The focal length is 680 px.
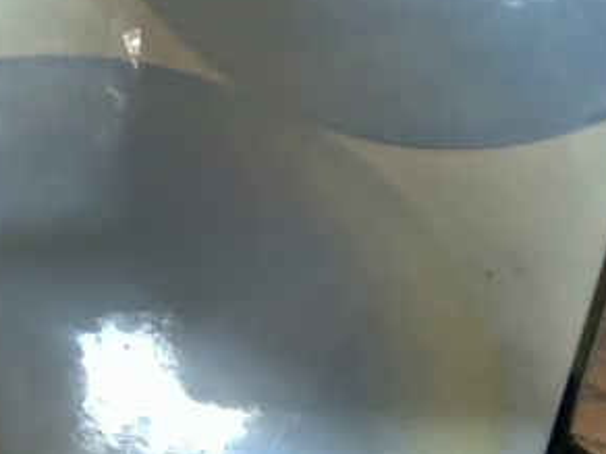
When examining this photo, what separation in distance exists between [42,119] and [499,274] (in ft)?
0.162

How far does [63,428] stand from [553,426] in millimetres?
59

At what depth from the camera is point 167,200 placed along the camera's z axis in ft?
0.221

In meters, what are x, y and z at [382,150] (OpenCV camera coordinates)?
(0.008, -0.007, 0.067)

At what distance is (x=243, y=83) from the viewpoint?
63mm

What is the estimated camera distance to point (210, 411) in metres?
0.079

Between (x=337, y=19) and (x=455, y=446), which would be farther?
(x=455, y=446)

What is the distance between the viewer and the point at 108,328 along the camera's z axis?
0.241 ft

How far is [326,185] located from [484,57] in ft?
0.061

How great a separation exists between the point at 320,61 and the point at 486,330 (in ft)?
0.117

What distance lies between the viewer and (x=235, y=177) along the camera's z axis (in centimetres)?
6.7

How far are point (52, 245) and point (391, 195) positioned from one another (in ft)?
0.116

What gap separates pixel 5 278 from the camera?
70 mm

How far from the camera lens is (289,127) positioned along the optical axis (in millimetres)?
65

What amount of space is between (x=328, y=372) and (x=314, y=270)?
0.044 feet

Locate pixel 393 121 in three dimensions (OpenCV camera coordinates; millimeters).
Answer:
(8, -10, 66)

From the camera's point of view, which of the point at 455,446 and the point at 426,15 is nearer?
the point at 426,15

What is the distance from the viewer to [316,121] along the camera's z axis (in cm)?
6.5

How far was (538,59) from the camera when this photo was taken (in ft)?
0.211

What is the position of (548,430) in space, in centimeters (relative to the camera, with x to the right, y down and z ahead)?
(2.9, 2.5, 8.3)
